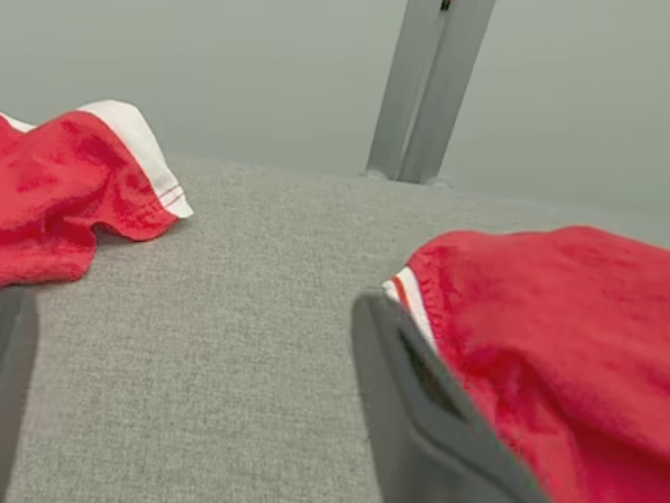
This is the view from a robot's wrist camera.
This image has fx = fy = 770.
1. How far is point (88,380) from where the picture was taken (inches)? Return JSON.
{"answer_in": 10.0}
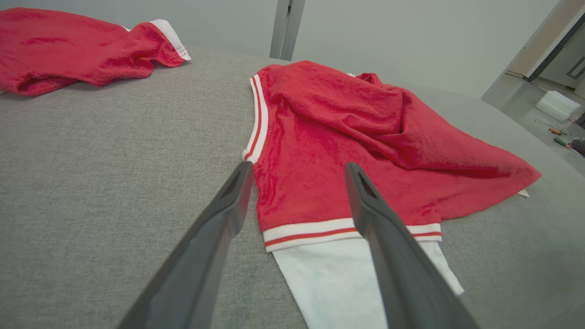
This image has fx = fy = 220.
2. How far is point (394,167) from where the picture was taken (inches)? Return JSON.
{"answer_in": 10.0}
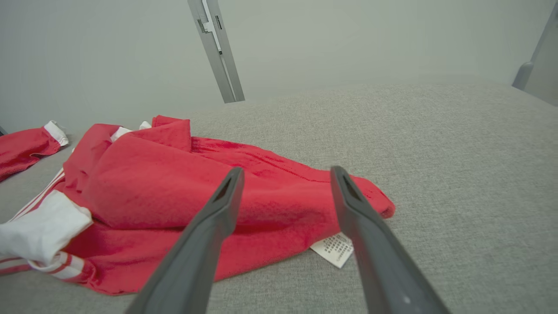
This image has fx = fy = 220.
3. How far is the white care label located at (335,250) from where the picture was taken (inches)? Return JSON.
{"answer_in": 6.3}
